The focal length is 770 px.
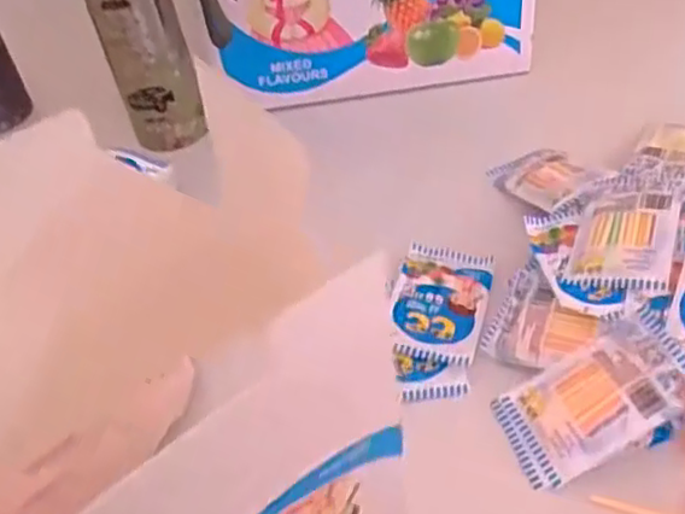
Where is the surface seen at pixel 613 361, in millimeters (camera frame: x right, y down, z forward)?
(158, 61, 441)

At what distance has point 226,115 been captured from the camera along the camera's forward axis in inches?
27.96

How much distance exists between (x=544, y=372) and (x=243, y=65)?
0.40 m

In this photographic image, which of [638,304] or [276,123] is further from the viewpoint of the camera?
[276,123]

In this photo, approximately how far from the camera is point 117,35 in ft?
2.04

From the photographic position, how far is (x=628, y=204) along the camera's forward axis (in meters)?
0.51

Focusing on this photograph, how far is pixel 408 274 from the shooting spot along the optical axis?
545mm

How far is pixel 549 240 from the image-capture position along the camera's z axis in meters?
0.52

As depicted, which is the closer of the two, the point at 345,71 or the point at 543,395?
the point at 543,395

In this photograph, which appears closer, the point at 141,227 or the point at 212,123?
the point at 141,227

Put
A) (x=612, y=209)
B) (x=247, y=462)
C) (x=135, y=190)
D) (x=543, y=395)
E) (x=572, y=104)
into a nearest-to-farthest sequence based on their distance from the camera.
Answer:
(x=247, y=462) → (x=135, y=190) → (x=543, y=395) → (x=612, y=209) → (x=572, y=104)

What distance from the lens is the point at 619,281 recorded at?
0.47m

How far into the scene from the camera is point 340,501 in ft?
0.81

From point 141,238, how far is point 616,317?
0.30m

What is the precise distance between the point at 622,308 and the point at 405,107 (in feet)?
1.08

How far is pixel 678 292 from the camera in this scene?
44.7 cm

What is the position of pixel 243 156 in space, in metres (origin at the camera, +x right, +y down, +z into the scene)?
(-0.092, -0.094, 0.721)

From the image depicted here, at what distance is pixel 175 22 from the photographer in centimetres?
65.0

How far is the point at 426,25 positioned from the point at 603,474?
1.388ft

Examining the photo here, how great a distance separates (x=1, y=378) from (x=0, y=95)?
1.892 ft

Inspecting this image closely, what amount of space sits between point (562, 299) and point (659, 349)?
67mm

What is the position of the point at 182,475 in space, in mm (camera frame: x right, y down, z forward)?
(-44, 60, 214)

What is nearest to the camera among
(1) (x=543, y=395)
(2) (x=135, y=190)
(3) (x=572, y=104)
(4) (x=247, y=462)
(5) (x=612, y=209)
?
(4) (x=247, y=462)
